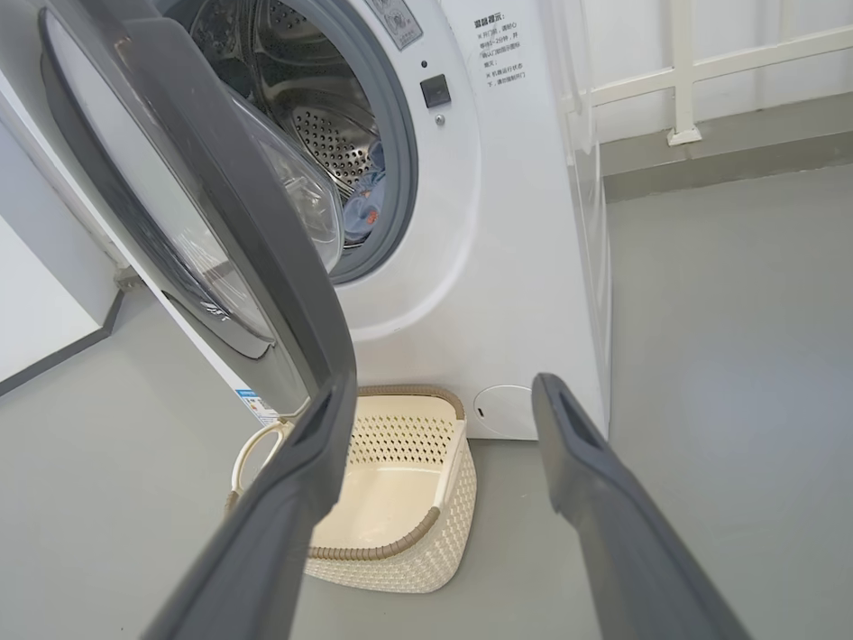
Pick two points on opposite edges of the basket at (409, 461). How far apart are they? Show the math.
Actual span ~ 22.5 cm
Opposite edges: (375, 590), (430, 388)
Apparent span = sqrt((430 - 375)**2 + (590 - 388)**2) = 209 px
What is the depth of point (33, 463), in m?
1.009
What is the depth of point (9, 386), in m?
1.464
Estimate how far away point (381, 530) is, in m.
0.568
